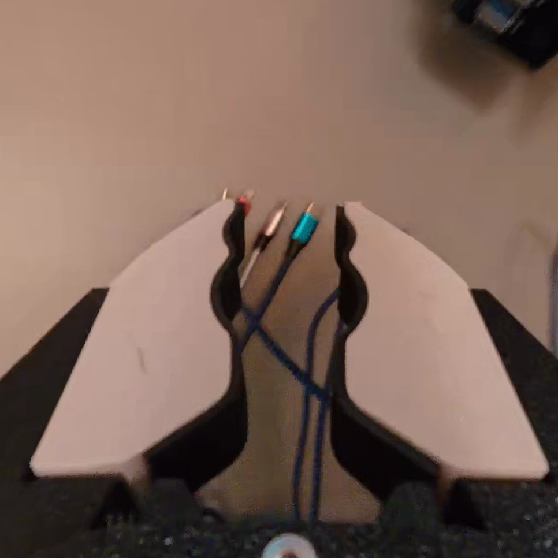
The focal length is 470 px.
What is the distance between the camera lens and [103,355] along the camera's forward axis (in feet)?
0.263

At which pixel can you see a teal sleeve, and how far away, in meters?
(302, 227), 0.235 meters

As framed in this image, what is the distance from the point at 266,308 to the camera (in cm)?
23.5

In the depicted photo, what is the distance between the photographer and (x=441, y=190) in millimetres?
262

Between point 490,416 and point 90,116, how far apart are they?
207 millimetres

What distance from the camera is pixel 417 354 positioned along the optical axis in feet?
0.260

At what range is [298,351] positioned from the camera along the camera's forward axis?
0.247 m

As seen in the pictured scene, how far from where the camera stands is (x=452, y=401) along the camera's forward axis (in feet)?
0.235

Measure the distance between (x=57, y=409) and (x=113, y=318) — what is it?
20mm

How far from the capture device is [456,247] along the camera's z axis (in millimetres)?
268

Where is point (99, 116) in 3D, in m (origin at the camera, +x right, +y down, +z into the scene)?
(-0.082, -0.076, 0.212)

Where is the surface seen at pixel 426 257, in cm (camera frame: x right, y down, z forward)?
(3.3, -0.5, 10.2)

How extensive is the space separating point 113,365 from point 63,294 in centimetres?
15.3

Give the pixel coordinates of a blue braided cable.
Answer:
(308, 382)

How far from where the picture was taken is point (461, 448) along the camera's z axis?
0.065 m
